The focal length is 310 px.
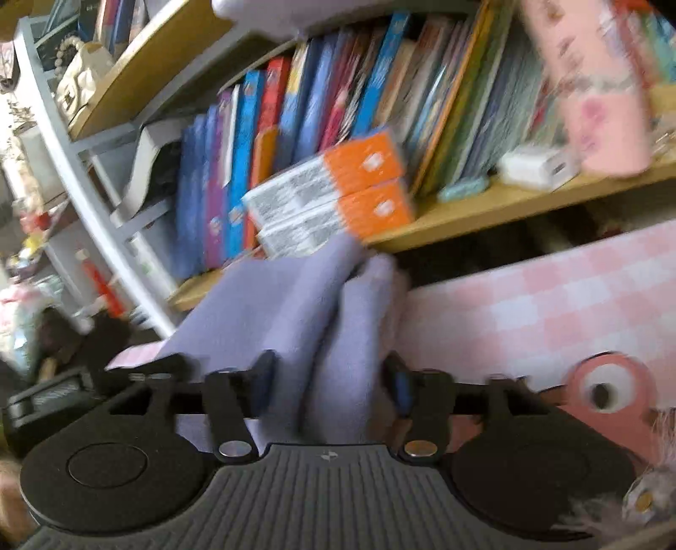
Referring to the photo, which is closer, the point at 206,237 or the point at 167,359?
the point at 167,359

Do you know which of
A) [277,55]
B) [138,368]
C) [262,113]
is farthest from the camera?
[262,113]

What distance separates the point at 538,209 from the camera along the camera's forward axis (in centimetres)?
20.3

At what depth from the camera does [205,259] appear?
1.418ft

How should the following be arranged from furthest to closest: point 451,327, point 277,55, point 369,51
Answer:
point 277,55 → point 369,51 → point 451,327

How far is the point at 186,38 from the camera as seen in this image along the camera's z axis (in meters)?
0.242

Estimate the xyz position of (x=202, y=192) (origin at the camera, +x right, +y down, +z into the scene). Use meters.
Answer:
(-0.159, -0.115, 0.374)

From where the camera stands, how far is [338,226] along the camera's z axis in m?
0.281

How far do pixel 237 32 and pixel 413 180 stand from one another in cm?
27.2

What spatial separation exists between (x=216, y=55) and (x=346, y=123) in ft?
0.673

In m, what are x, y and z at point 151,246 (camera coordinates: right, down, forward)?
(-0.256, -0.052, 0.410)

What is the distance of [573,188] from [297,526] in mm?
267

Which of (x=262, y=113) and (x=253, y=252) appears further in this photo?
(x=253, y=252)

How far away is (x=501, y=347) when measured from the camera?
0.161 metres

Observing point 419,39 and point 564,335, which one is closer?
point 564,335

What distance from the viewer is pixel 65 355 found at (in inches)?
16.76

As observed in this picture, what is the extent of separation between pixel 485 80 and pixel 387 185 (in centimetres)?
14.0

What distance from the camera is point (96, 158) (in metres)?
0.346

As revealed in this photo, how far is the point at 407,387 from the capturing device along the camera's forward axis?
3.77 inches

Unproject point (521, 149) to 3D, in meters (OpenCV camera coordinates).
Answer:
(0.167, -0.113, 0.216)

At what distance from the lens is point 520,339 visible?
158mm

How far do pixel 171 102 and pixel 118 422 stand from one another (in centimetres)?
48.0

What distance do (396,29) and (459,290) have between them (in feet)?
0.762
